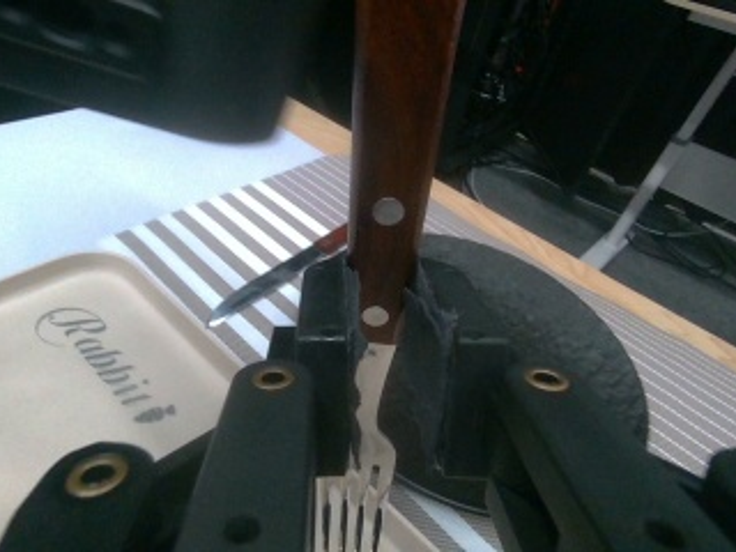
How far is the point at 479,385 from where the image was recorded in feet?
0.256

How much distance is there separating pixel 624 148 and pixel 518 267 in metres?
1.786

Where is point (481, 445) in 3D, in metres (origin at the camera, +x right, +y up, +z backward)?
(0.018, -0.027, -0.081)

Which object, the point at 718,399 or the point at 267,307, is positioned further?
the point at 718,399

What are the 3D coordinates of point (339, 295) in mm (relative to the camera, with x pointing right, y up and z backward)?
(-5, -3, -87)

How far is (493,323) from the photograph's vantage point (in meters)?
0.082

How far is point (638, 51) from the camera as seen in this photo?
4.590 ft

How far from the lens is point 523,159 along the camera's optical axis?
2.055 meters

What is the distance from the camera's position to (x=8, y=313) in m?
0.269

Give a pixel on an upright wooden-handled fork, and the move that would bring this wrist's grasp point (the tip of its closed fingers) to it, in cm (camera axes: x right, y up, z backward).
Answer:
[401, 127], offset (0.5, 2.9, 3.5)

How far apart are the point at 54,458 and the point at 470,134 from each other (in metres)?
1.731

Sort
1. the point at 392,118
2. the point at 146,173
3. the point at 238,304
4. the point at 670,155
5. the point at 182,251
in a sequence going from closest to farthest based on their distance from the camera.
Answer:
the point at 392,118
the point at 238,304
the point at 182,251
the point at 146,173
the point at 670,155

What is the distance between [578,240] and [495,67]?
2.173 feet

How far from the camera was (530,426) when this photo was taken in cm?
6.5

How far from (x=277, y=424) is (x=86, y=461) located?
0.023 m

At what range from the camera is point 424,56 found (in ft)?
0.232

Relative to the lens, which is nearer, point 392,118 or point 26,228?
point 392,118

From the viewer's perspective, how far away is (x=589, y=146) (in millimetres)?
1579
